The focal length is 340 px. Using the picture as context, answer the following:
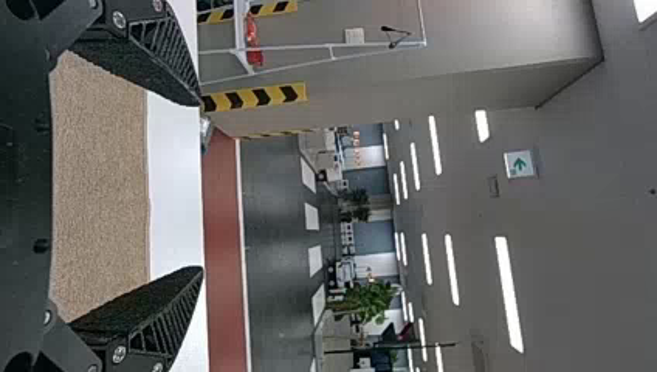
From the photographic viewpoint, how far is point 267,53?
2285mm

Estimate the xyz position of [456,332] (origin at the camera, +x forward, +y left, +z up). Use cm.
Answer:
(644.7, -236.6, -285.1)

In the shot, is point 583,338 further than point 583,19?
Yes

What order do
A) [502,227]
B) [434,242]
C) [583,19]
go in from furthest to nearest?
[434,242] > [502,227] > [583,19]

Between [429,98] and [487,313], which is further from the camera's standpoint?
[487,313]

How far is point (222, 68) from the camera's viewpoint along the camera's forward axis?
2.28 m

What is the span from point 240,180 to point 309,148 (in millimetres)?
4193

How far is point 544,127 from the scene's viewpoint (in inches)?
111.65

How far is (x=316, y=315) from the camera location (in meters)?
6.88

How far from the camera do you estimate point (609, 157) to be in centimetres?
213.4

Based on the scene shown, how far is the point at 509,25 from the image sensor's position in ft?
7.12

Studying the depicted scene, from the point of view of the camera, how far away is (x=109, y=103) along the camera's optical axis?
36.9 centimetres

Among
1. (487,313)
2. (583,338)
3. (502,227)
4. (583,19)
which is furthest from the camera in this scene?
(487,313)

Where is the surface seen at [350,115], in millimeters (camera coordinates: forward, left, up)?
(2730, -141, 560)

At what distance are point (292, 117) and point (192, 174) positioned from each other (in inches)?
83.80

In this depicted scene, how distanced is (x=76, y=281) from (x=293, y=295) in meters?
4.93

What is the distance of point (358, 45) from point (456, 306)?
5693mm

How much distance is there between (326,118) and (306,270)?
4134 mm

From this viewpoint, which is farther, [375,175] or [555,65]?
[375,175]

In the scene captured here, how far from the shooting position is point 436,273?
24.824 feet

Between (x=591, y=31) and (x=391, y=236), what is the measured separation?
8.80 metres

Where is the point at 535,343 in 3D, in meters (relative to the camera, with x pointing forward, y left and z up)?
(3.366, -2.038, -1.604)

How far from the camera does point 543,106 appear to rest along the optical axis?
9.251 ft
